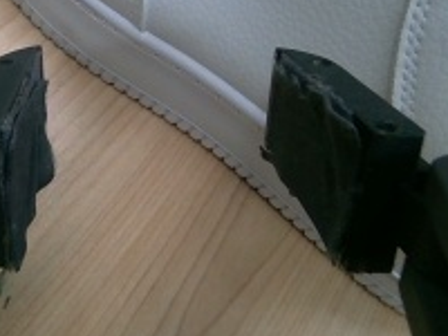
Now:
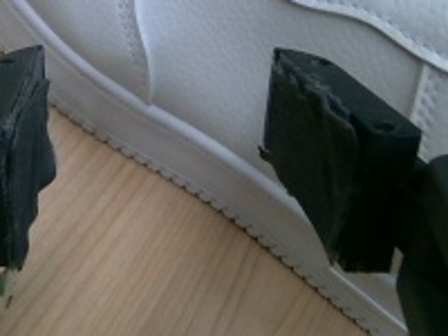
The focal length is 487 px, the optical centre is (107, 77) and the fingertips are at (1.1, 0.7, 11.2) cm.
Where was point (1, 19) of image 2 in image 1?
out of view
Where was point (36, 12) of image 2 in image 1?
out of view
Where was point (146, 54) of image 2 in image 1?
out of view
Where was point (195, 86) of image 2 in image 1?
[188, 9]
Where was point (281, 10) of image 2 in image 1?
out of view
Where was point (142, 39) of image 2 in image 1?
out of view
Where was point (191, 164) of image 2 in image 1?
[182, 95]
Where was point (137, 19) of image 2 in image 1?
out of view
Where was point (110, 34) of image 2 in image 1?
out of view
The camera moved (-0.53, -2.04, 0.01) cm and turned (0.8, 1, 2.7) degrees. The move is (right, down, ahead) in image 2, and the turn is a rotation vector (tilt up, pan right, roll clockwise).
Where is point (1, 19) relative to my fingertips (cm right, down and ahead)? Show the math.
In image 1: out of view, so can't triangulate
Estimated depth ≈ 16.3 cm
Right of the camera = (x − centre x) × depth / focal length = (1 − 107) × 16.3 / 487 = -3.5 cm
Down from the camera = (y − centre y) × depth / focal length = (19 − 77) × 16.3 / 487 = -1.9 cm
Offset = (right, down, depth) − fingertips = (-3.5, -1.9, 16.3) − (1.1, 0.7, 11.2) = (-4.6, -2.6, 5.1) cm
Would the fingertips close on that exact spot? no
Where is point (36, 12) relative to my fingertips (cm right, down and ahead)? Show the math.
In image 1: out of view, so can't triangulate
Estimated depth ≈ 15.1 cm
Right of the camera = (x − centre x) × depth / focal length = (36 − 107) × 15.1 / 487 = -2.2 cm
Down from the camera = (y − centre y) × depth / focal length = (12 − 77) × 15.1 / 487 = -2.0 cm
Offset = (right, down, depth) − fingertips = (-2.2, -2.0, 15.1) − (1.1, 0.7, 11.2) = (-3.3, -2.7, 3.9) cm
Would the fingertips close on that exact spot? no
